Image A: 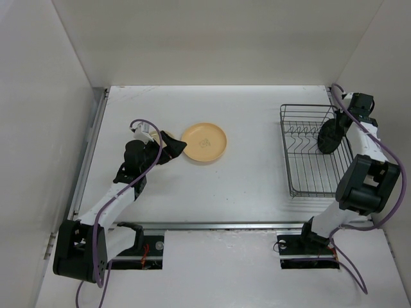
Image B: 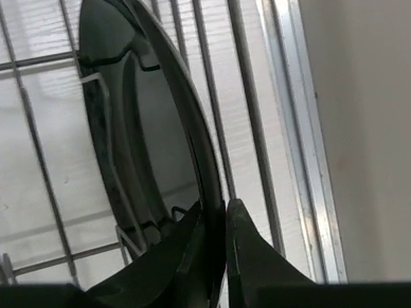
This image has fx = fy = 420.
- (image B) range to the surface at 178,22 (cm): 25.4
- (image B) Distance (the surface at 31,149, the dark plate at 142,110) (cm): 11.7
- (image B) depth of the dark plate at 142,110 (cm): 16.5
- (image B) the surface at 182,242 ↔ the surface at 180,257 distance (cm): 1.1
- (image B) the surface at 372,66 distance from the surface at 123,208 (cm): 16.8
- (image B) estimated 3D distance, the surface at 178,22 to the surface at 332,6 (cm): 10.0
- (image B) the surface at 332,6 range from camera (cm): 26.7
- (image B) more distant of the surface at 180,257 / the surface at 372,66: surface at 372,66
